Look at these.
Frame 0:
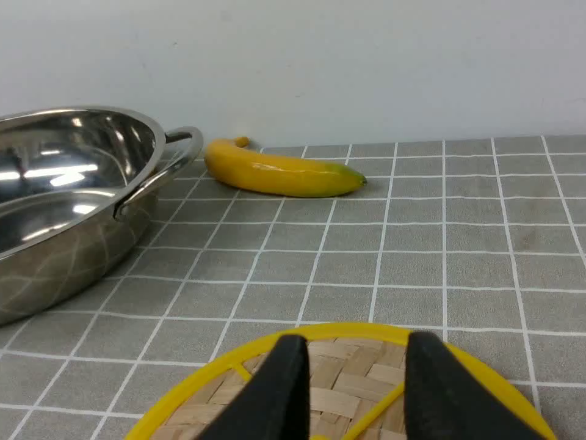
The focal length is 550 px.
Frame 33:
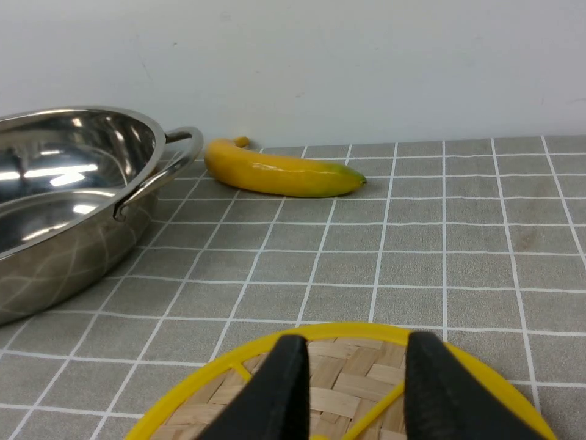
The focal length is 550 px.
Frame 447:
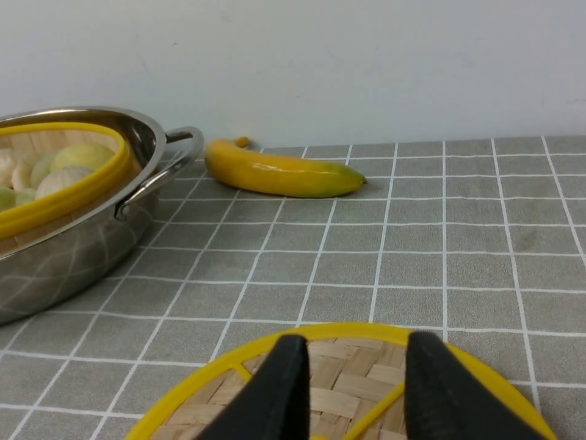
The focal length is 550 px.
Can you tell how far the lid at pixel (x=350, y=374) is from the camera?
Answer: The lid at pixel (x=350, y=374) is at a depth of 28.5 cm.
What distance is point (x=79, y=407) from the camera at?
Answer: Point (x=79, y=407) is at a depth of 33.1 cm.
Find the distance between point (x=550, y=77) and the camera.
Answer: Measured from the camera, point (x=550, y=77) is 48.8 cm away.
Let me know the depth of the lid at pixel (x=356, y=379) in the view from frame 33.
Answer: From where the picture was taken, the lid at pixel (x=356, y=379) in the view from frame 33 is about 28.1 cm away.
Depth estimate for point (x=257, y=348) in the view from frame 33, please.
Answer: Point (x=257, y=348) in the view from frame 33 has a depth from the camera of 32.6 cm.
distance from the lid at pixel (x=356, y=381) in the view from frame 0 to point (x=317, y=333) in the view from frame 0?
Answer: The Euclidean distance from the lid at pixel (x=356, y=381) in the view from frame 0 to point (x=317, y=333) in the view from frame 0 measures 5.2 cm.
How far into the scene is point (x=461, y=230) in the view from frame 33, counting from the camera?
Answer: The estimated depth of point (x=461, y=230) in the view from frame 33 from the camera is 41.3 cm.
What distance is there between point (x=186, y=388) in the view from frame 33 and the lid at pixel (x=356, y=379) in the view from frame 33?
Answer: As the crow flies, point (x=186, y=388) in the view from frame 33 to the lid at pixel (x=356, y=379) in the view from frame 33 is 9.6 cm.
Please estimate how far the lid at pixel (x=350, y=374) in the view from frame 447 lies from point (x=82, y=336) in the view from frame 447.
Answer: The lid at pixel (x=350, y=374) in the view from frame 447 and point (x=82, y=336) in the view from frame 447 sit about 19.7 cm from each other.
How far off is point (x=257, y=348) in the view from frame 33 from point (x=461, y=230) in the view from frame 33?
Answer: Taking depth into account, point (x=461, y=230) in the view from frame 33 and point (x=257, y=348) in the view from frame 33 are 18.5 cm apart.
